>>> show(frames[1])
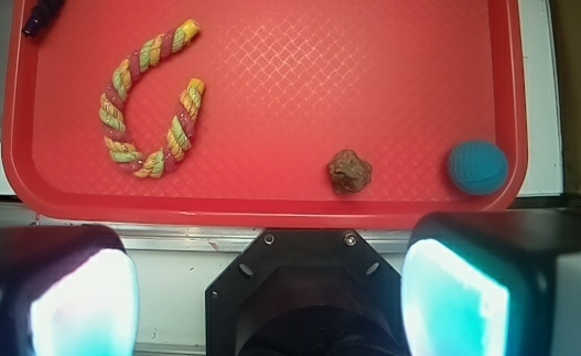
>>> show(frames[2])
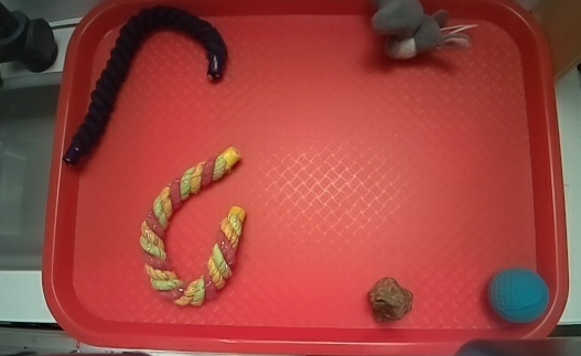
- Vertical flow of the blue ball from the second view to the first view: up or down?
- up
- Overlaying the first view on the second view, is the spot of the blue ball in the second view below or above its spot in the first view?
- below
